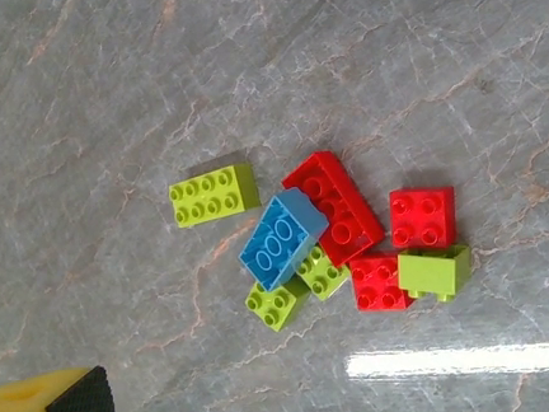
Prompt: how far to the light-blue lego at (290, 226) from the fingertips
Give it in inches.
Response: Estimated at 7.7 inches.

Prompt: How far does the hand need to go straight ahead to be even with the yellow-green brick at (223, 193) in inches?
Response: 9.4 inches.

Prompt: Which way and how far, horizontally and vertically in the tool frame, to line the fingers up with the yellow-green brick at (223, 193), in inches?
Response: It's 3.1 inches to the left and 2.7 inches down.

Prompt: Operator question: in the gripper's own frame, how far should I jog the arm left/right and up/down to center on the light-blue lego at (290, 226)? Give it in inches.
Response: To line the gripper up with the light-blue lego at (290, 226) in its own frame, it should move 1.1 inches to the left and 2.6 inches down.

